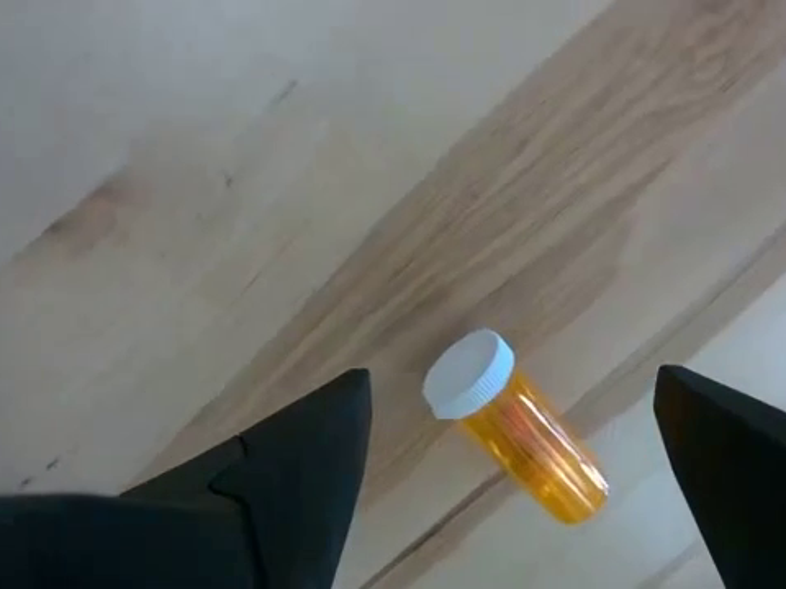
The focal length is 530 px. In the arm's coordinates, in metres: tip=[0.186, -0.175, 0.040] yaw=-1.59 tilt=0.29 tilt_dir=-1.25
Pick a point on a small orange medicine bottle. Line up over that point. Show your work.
Small orange medicine bottle: pixel (480, 393)
Spot straight below the gripper: (455, 325)
Gap right in the image ≈ 0.000 m
Gap up in the image ≈ -0.012 m
Image right, in the arm's axes = (cos(yaw), sin(yaw)) = (cos(-1.59), sin(-1.59)) = (-0.019, -1.000)
Image up, in the arm's axes = (-sin(yaw), cos(yaw)) = (1.000, -0.019)
Move = gap right × image right + gap up × image up = 0.000 × (-0.019, -1.000) + (-0.012) × (1.000, -0.019) = (-0.012, 0.000) m
Goal = tip + move = (0.186, -0.175) + (-0.012, 0.000) = (0.174, -0.175) m
Length of the move = √((-0.012)² + 0.000²) = 0.012 m
Lined up already (within 0.02 m)? 0.012 < 0.02, so yes
